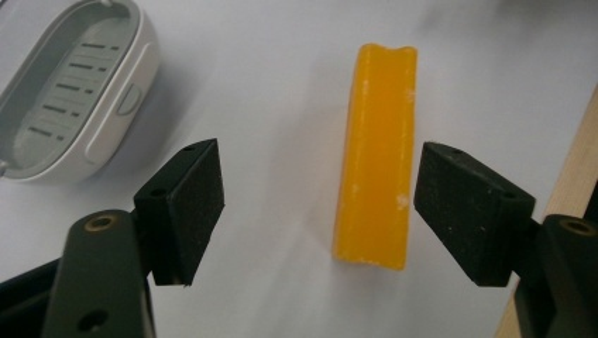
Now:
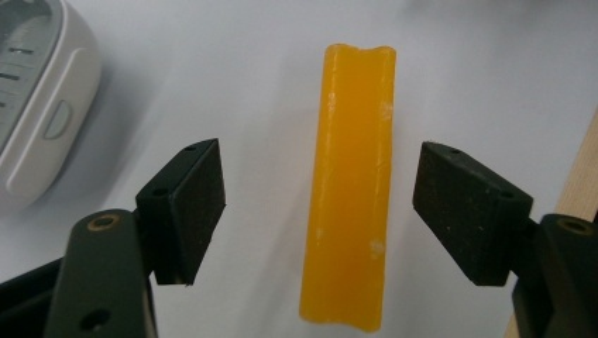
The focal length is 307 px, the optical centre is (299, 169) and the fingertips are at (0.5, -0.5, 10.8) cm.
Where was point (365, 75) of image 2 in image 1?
[393, 68]
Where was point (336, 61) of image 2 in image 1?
[368, 56]
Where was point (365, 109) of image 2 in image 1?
[393, 94]
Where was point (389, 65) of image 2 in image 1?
[412, 61]
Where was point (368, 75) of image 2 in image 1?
[395, 68]
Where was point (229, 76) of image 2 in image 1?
[265, 75]
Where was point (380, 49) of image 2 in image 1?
[404, 49]
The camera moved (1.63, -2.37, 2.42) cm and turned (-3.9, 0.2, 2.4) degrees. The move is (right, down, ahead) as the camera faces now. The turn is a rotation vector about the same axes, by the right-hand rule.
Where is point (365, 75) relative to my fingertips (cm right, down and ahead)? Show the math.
Same point in image 1: (393, 68)
Lens distortion: small
Without the rotation = (393, 68) rotated by (3.9, -0.2, -2.4) degrees = (389, 40)
Parallax in y = 40 - 75 = -35 px
Pixels from centre = 40 - 169 = -129 px
Depth = (focal length · move down - pixels from centre · move ahead) / parallax = (307 · (-2.37) - (-129) · 2.42) / (-35) = (-727.59 - (-312.18)) / (-35) = -415.41 / (-35) = 11.9 cm
Right of the camera = (x - centre x) · depth / focal length = (365 - 299) · 11.9 / 307 = 2.6 cm
Down from the camera = (y - centre y) · depth / focal length = (75 - 169) · 11.9 / 307 = -3.6 cm
From the fingertips = (right, down, depth) - fingertips = (2.6, -3.6, 11.9) - (0.5, -0.5, 10.8) = (2.1, -3.1, 1.1) cm
If I closed now, would that point be between the fingertips? no
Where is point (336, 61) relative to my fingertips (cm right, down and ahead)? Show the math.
Same point in image 1: (368, 56)
Lens distortion: small
Without the rotation = (368, 56) rotated by (3.9, -0.2, -2.4) degrees = (363, 29)
Parallax in y = 29 - 61 = -32 px
Pixels from centre = 29 - 169 = -140 px
Depth = (focal length · move down - pixels from centre · move ahead) / parallax = (307 · (-2.37) - (-140) · 2.42) / (-32) = (-727.59 - (-338.8)) / (-32) = -388.79 / (-32) = 12.1 cm
Right of the camera = (x - centre x) · depth / focal length = (336 - 299) · 12.1 / 307 = 1.5 cm
Down from the camera = (y - centre y) · depth / focal length = (61 - 169) · 12.1 / 307 = -4.3 cm
From the fingertips = (right, down, depth) - fingertips = (1.5, -4.3, 12.1) - (0.5, -0.5, 10.8) = (1.0, -3.8, 1.3) cm
If I closed now, would that point be between the fingertips? no
